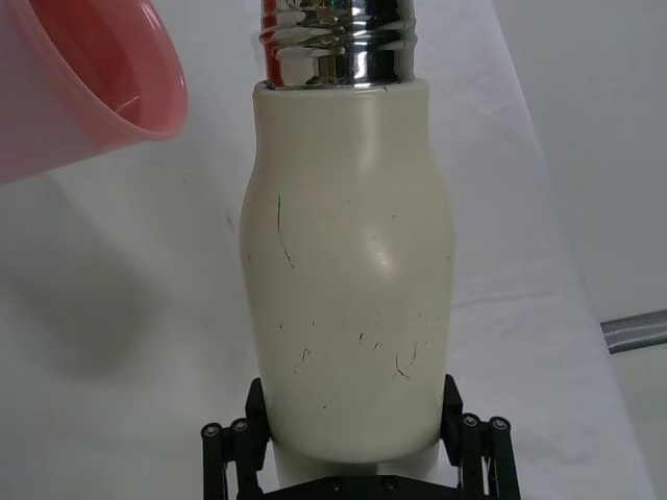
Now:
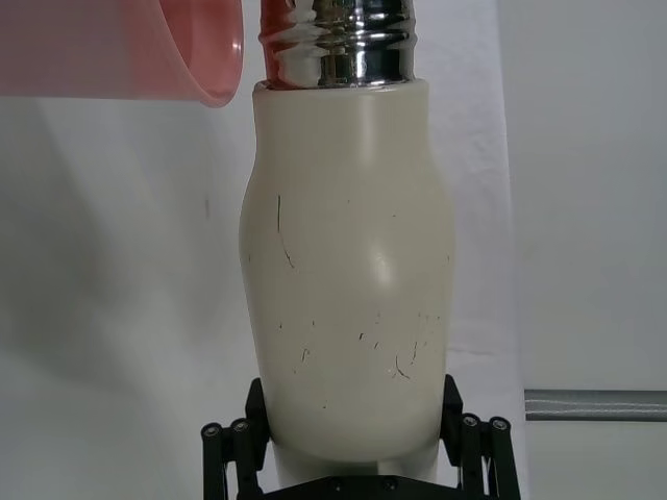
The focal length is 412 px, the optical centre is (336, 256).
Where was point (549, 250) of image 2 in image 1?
[594, 174]
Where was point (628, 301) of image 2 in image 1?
out of view
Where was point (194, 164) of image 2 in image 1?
[206, 185]
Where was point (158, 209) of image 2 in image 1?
[180, 234]
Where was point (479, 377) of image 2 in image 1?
[540, 320]
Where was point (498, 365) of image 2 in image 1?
[557, 304]
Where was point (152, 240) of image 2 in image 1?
[181, 262]
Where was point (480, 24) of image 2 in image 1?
out of view
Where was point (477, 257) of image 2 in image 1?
[511, 201]
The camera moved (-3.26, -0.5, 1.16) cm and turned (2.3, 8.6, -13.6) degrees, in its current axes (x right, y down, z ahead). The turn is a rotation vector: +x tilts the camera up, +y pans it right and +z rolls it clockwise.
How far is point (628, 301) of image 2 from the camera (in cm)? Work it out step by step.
Match in image 1: out of view, so can't triangulate
Depth ≈ 63.8 cm
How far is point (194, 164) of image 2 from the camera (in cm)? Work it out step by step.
Match in image 1: (206, 185)
Lens distortion: small
Without the rotation = (206, 185) rotated by (-2.3, -8.6, 13.6) degrees = (156, 161)
Parallax in x = 156 - 194 = -38 px
Pixels from centre = 156 - 336 = -180 px
Depth = (focal length × move right - pixels from centre × move ahead) / parallax = (412 × (-3.26) - (-180) × 1.16) / (-38) = (-1343.12 - (-208.8)) / (-38) = -1134.32 / (-38) = 29.9 cm
